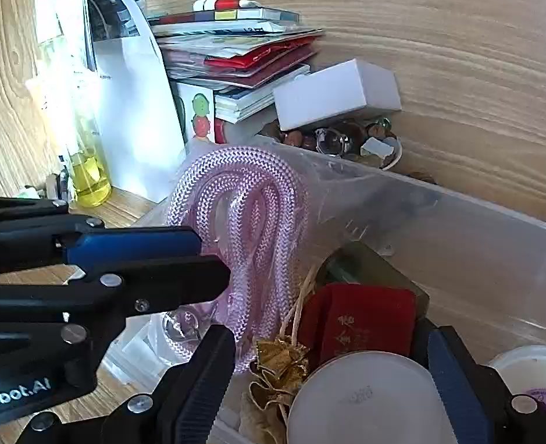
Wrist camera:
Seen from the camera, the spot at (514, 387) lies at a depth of 0.10 m.
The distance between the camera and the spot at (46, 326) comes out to 0.08 m.
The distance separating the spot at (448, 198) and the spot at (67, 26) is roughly 0.33 m.
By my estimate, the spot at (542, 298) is 0.17 m from the camera.
